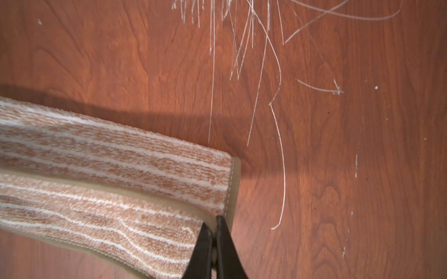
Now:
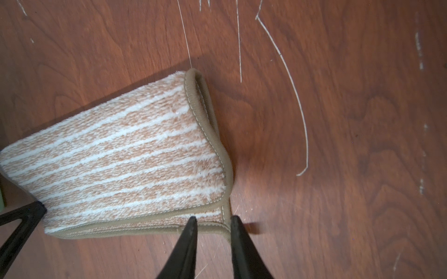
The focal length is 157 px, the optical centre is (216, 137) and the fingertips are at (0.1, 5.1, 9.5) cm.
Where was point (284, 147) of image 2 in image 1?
[267, 204]
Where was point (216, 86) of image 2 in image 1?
[227, 142]
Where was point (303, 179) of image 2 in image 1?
[274, 233]
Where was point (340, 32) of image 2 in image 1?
[318, 137]
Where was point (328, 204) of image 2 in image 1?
[287, 255]
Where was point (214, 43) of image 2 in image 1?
[234, 109]
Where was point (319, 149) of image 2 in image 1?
[290, 212]
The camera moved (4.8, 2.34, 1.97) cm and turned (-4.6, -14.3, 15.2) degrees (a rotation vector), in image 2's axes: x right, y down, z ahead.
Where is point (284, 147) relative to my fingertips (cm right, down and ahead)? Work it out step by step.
In image 1: (267, 204)
Lens distortion: small
Corrected for the turn = (267, 204) rotated by (4.6, 14.3, -15.2) degrees = (329, 175)
Shift in x = 329 − 284 = 45 px
Pixels from centre = 329 − 216 = 113 px
Depth = (focal length × move right − pixels from centre × move ahead) / shift = (157 × 4.8 − 113 × 1.97) / 45 = (753.6 − 222.61) / 45 = 530.99 / 45 = 11.8 cm
Right of the camera = (x − centre x) × depth / focal length = (284 − 216) × 11.8 / 157 = 5.1 cm
Down from the camera = (y − centre y) × depth / focal length = (147 − 137) × 11.8 / 157 = 0.8 cm
From the fingertips = (right, down, depth) − fingertips = (5.1, 0.8, 11.8) − (0.1, 5.1, 9.5) = (5.0, -4.3, 2.3) cm
Between the fingers? no
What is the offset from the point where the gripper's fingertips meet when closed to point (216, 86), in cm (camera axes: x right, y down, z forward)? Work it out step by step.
In image 1: (227, 142)
Lens distortion: small
Corrected for the turn = (227, 142) rotated by (4.6, 14.3, -15.2) degrees = (267, 121)
Shift in x = 267 − 216 = 51 px
Pixels from centre = 267 − 216 = 51 px
Depth = (focal length × move right − pixels from centre × move ahead) / shift = (157 × 4.8 − 51 × 1.97) / 51 = (753.6 − 100.47) / 51 = 653.13 / 51 = 12.8 cm
Right of the camera ≈ 0.0 cm
Down from the camera ≈ -3.9 cm
From the fingertips = (right, down, depth) − fingertips = (0.0, -3.9, 12.8) − (0.1, 5.1, 9.5) = (-0.1, -9.0, 3.3) cm
Between the fingers? no
